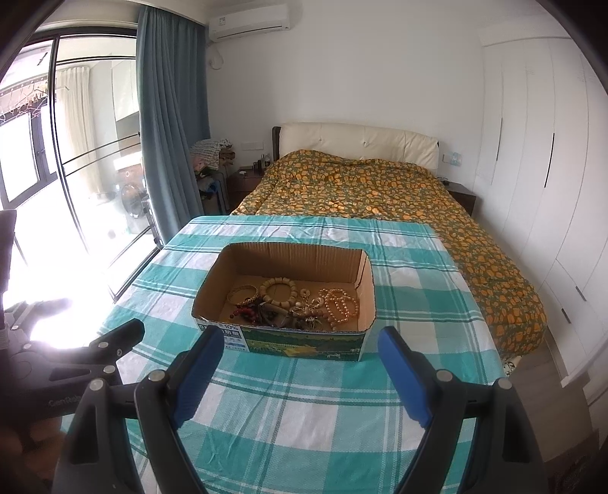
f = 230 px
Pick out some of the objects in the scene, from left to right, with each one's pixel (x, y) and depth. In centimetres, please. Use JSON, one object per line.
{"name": "brown nightstand", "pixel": [239, 186], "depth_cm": 240.1}
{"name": "bed", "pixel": [262, 423], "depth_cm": 27.5}
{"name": "beige beaded bracelet", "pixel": [291, 302], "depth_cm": 45.5}
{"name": "cardboard box", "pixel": [314, 268], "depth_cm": 49.6}
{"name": "bed", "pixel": [325, 170], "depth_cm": 196.4}
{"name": "pearl necklace", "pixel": [335, 300], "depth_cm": 45.0}
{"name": "brown nightstand", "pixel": [465, 197], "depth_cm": 196.0}

